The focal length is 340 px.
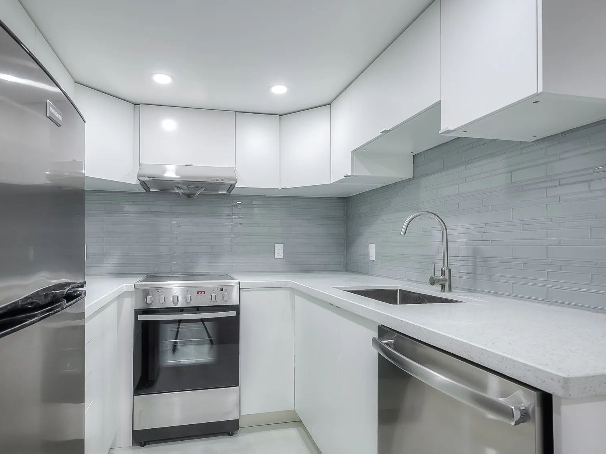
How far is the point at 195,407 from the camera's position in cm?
210

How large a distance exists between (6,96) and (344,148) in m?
1.82

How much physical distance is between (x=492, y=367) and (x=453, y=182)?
50.7 inches

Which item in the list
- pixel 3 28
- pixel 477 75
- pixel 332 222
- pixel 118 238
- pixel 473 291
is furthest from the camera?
pixel 332 222

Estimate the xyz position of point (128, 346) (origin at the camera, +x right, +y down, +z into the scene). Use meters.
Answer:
(-1.10, 0.75, 2.03)

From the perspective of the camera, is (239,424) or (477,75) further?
(239,424)

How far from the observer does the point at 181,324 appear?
215 centimetres

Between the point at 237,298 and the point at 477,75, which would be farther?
the point at 237,298

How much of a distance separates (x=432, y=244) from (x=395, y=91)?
87 centimetres

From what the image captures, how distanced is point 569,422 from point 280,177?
2.24 meters

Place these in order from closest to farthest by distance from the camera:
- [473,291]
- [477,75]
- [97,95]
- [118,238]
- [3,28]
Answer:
[3,28] → [477,75] → [473,291] → [97,95] → [118,238]

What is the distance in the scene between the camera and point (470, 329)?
1002mm

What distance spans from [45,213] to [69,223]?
18 centimetres

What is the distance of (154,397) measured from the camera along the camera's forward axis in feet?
6.66

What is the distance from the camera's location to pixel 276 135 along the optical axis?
2.69 metres

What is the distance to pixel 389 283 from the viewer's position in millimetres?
2269

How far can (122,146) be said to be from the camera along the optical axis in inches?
88.7

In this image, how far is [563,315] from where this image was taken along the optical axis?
4.05 feet

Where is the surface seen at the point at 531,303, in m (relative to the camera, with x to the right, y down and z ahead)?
(0.90, 0.31, 1.46)

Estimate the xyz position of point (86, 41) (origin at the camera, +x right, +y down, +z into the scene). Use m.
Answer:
(-1.09, -0.92, 1.66)

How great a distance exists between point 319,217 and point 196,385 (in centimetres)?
171

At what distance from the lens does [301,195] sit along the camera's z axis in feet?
9.96

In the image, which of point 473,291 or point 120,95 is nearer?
point 473,291
